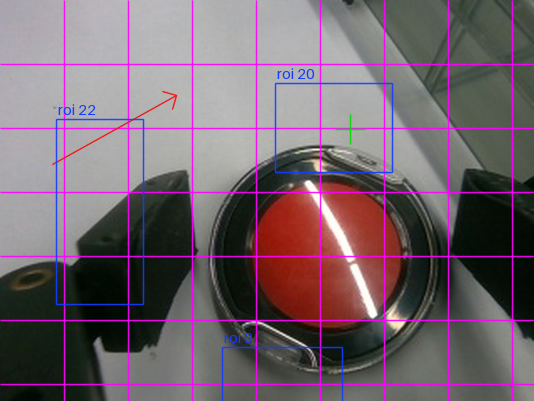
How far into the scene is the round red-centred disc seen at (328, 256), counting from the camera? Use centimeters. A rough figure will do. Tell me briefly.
Looks like 9 cm.
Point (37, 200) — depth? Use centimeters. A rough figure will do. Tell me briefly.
Looks like 12 cm.
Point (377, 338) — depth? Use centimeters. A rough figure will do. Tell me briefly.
That's 8 cm.
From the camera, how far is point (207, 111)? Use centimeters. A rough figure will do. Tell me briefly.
It's 12 cm away.
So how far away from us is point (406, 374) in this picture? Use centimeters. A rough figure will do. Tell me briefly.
Roughly 9 cm from the viewpoint.
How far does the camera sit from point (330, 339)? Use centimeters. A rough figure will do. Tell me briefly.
I'd say 8 cm.
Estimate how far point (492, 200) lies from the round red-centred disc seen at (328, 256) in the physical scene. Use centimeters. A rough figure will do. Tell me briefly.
~4 cm
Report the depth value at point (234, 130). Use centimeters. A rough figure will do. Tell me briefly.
I'd say 12 cm.
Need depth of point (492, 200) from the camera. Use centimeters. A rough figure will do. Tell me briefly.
It's roughly 7 cm from the lens.
